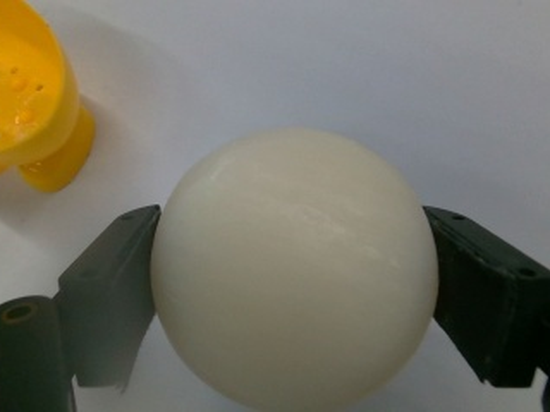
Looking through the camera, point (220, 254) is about 2.8 inches away.
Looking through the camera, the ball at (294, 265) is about 2.7 inches away.
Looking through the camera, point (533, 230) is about 6.4 inches away.
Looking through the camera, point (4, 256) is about 7.0 inches away.
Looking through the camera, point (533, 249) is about 6.3 inches away.
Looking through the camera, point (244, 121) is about 7.5 inches away.
